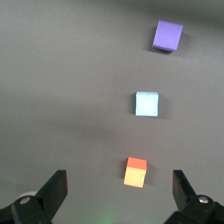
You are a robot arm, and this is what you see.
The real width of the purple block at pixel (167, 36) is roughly 6.1 cm.
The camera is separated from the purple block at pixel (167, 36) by 45.0 cm.
